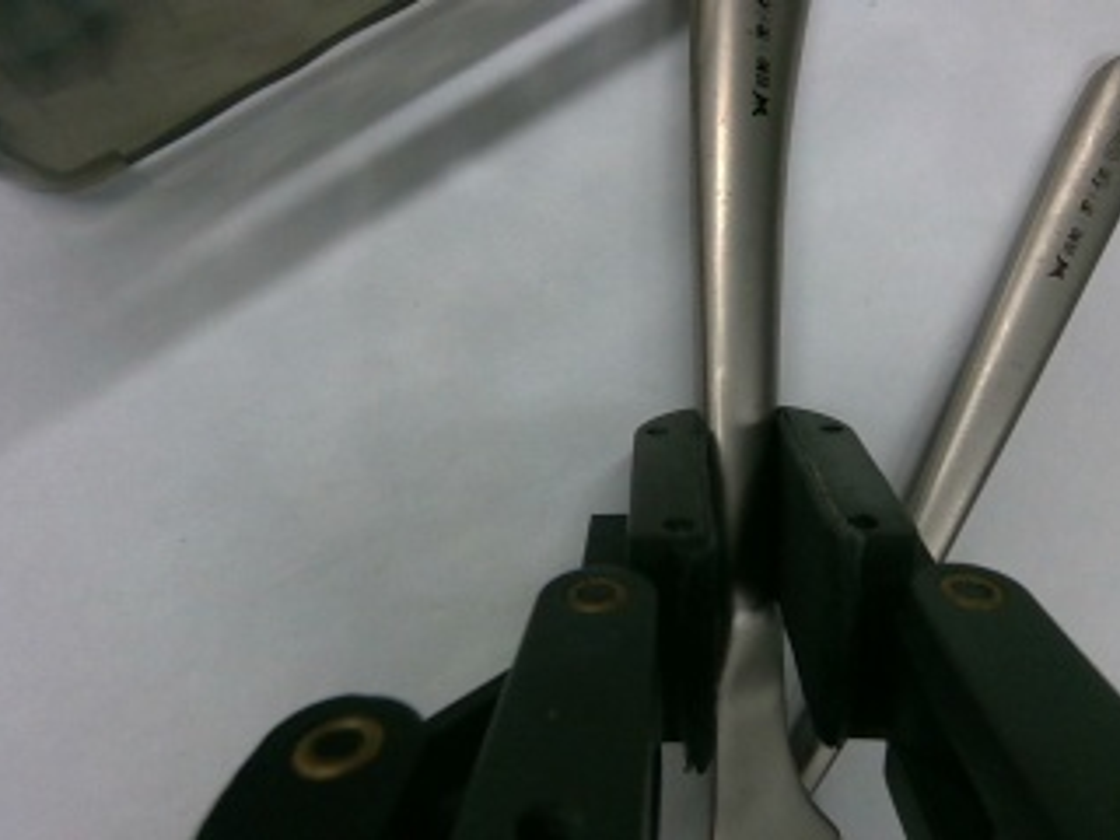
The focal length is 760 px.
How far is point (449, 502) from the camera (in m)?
0.10
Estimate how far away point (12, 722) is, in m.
0.10
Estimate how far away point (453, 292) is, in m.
0.11
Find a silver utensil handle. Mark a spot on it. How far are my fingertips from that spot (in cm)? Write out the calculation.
Where the fingertips would meet: pixel (739, 471), depth ≈ 11.4 cm
Silver utensil handle: pixel (1111, 134), depth ≈ 11.5 cm
Ahead = object depth - fingertip depth = 11.5 - 11.4 = 0.1 cm
Right of the fingertips ≈ 5.7 cm
Down from the fingertips ≈ -5.1 cm
Total distance = sqrt(ahead^2 + right^2 + down^2) = sqrt(0.1^2 + 5.7^2 + (-5.1)^2) = 7.6 cm
